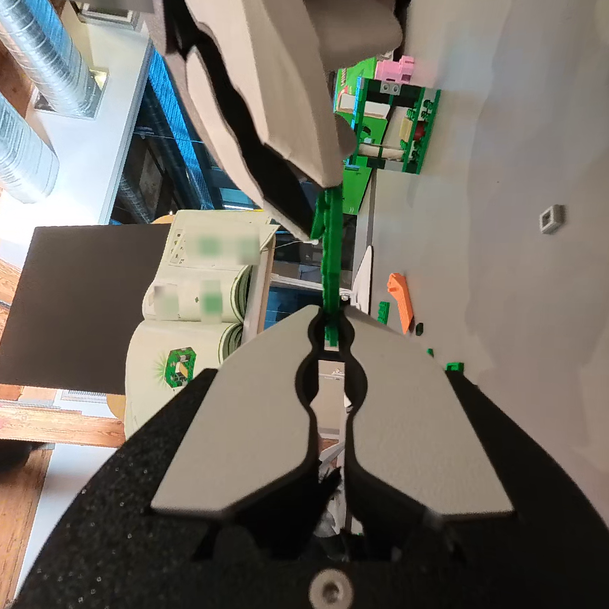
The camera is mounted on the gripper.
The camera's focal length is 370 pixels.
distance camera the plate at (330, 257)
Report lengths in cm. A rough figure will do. 11 centimeters.
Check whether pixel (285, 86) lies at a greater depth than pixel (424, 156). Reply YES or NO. NO.
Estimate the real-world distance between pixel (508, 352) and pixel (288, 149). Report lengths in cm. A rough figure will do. 12 centimeters.
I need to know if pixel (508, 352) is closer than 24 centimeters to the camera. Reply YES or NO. YES.
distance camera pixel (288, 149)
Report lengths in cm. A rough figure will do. 11 centimeters.
